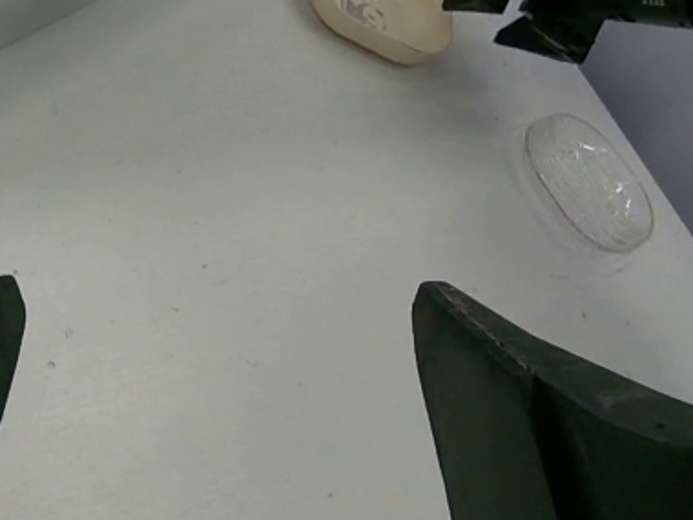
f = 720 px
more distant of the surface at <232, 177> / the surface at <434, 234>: The surface at <434, 234>.
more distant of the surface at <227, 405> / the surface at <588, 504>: The surface at <227, 405>.
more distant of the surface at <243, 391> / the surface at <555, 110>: The surface at <555, 110>.
